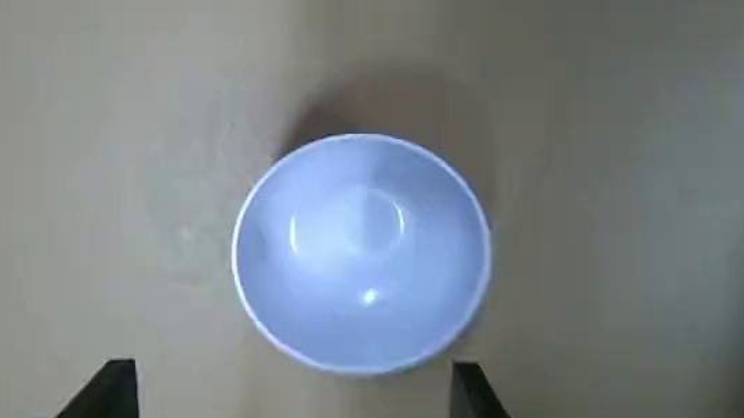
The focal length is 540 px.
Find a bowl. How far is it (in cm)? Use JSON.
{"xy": [360, 247], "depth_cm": 32.7}
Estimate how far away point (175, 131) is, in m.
0.32
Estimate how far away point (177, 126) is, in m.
0.32
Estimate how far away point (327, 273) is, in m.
0.33
